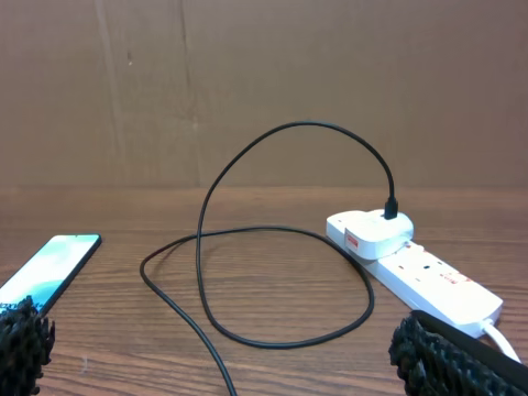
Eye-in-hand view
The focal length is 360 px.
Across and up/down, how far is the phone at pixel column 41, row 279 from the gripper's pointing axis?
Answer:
22.5 cm left, 19.2 cm down
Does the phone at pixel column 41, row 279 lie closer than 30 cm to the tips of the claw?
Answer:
no
